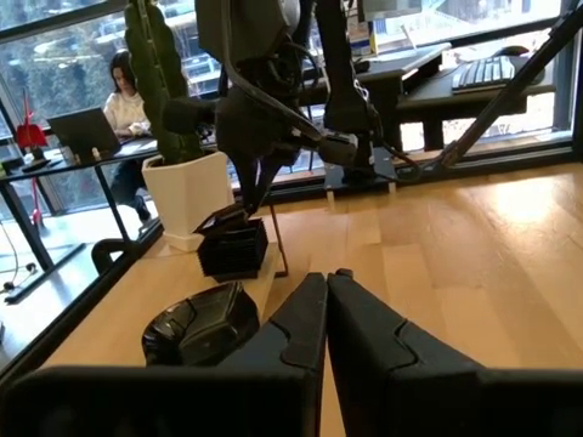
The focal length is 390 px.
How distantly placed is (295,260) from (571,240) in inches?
12.80

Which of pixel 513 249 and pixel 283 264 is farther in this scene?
pixel 283 264

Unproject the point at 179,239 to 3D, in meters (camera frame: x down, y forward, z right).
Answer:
(0.034, 0.624, -0.179)

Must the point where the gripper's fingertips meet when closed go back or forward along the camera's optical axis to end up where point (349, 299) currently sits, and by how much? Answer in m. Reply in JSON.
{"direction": "back", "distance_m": 0.023}

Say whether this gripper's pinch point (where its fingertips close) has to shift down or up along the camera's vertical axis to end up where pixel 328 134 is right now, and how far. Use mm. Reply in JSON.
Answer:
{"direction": "up", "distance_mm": 96}

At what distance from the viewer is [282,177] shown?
809 millimetres

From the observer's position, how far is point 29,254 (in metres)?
2.947

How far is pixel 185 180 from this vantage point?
1.884 ft

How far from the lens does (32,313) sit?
87.60 inches

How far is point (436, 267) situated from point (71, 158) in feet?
7.165

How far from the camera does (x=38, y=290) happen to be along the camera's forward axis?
2.498 metres

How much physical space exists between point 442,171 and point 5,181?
230.0cm

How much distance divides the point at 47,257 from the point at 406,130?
2.712m

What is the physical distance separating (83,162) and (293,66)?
2.013 meters

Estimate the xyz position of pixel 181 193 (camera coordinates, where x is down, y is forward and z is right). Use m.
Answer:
(-0.037, 0.582, -0.163)

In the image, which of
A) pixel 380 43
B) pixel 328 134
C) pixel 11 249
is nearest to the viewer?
pixel 328 134

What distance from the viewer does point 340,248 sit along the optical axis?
21.11 inches

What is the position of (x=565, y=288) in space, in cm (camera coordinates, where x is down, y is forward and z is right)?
(6.7, 37.5, 26.3)

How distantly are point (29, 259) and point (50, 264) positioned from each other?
0.829 feet

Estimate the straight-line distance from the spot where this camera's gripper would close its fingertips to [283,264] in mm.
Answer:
424

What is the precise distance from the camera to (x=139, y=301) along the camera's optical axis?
510 mm

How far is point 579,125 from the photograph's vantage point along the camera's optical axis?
0.610 m

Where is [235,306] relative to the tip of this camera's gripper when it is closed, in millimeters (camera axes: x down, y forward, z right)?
(57, 236, -59)

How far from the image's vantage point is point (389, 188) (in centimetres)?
68.8

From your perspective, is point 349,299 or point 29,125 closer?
point 349,299

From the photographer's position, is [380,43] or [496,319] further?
[380,43]

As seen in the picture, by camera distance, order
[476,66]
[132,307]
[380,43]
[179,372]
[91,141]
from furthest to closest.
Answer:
[91,141] > [380,43] > [476,66] > [132,307] > [179,372]
